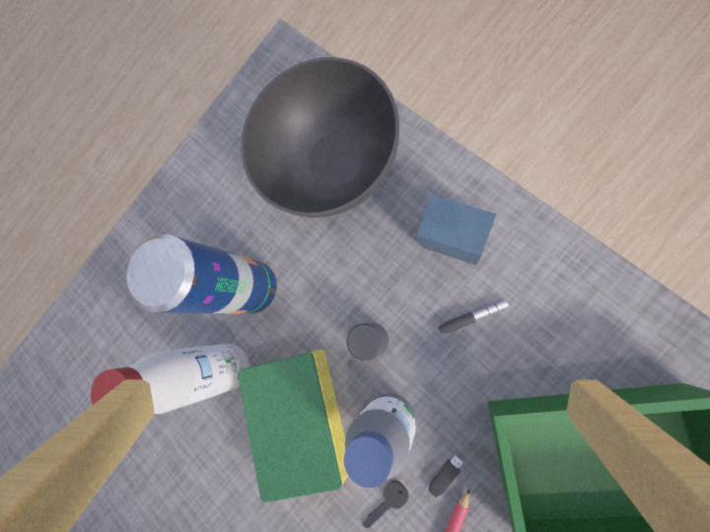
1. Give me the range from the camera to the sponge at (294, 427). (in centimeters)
~31.7 cm
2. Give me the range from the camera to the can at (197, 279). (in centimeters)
~25.6 cm
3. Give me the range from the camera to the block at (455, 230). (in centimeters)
~29.2 cm
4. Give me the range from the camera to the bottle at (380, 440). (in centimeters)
~24.1 cm
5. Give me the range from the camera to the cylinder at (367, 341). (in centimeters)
~31.4 cm
